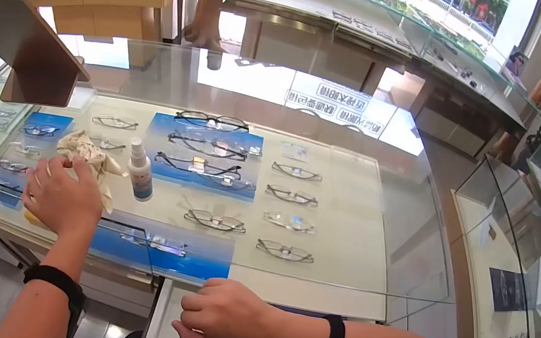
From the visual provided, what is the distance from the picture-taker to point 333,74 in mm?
2158

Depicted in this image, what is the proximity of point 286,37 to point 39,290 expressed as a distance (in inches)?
82.72

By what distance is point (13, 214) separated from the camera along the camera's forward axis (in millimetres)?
518

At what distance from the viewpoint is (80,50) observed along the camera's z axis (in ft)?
8.977

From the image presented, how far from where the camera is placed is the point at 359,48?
1.906 meters

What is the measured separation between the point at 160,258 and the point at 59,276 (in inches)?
11.75

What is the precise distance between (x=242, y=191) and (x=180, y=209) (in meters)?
0.153

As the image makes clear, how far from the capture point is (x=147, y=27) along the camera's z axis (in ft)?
5.625

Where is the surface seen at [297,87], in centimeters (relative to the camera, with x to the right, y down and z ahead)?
(29.9, -82.3, 295.7)

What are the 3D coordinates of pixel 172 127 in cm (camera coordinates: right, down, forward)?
(-25.7, -11.3, 75.6)

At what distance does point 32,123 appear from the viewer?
660 mm

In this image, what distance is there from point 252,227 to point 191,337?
1.209 ft

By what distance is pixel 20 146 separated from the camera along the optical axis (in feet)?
1.958

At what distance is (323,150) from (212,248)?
0.479 meters

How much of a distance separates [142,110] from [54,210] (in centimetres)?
53.5

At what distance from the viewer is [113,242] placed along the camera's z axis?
0.535m

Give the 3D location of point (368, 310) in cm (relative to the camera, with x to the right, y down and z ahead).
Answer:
(25.3, 32.3, 62.9)

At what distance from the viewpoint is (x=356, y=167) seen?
34.92 inches
